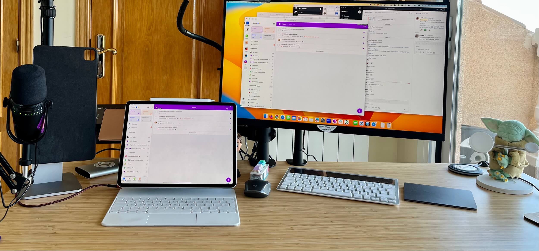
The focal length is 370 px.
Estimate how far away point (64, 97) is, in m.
0.91
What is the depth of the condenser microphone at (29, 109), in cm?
77.4
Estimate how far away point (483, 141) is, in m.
0.97
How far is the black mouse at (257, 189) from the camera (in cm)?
88.2
